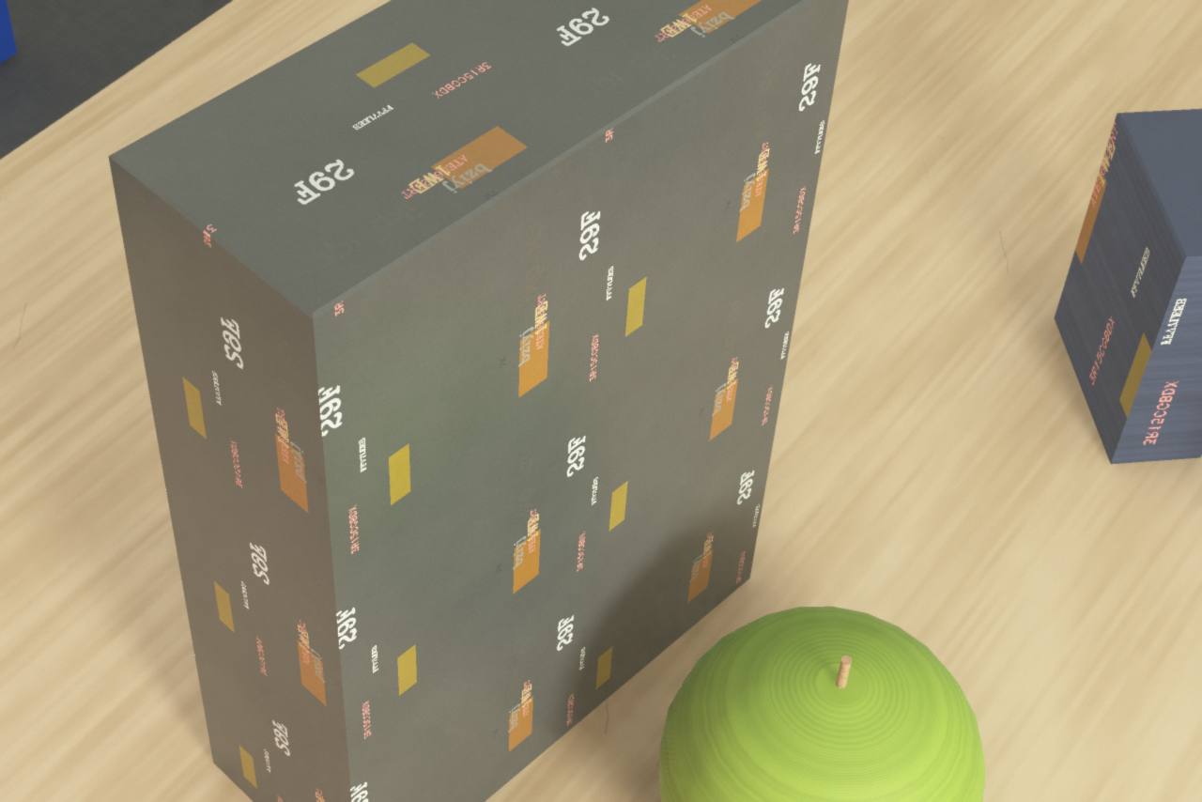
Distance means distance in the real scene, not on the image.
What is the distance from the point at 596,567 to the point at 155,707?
13.8 centimetres

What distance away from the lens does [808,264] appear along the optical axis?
698mm

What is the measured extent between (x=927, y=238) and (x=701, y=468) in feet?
0.691

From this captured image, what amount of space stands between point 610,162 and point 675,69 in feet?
0.079

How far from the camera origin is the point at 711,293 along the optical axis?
18.89 inches

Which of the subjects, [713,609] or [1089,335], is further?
[1089,335]

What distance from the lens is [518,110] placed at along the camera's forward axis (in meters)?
0.407

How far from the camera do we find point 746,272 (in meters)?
0.487

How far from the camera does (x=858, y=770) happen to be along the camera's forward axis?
1.577 feet

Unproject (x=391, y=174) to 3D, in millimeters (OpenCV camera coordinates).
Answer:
(-40, -44, 392)

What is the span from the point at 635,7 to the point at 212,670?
0.201 m

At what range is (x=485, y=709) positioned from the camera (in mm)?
518

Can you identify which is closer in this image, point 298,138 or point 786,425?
point 298,138

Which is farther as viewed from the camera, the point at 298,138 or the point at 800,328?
the point at 800,328

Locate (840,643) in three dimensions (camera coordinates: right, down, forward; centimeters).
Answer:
(5.9, 6.0, 50.1)

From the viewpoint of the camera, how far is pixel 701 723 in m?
0.498

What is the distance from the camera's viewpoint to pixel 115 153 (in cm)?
39.2
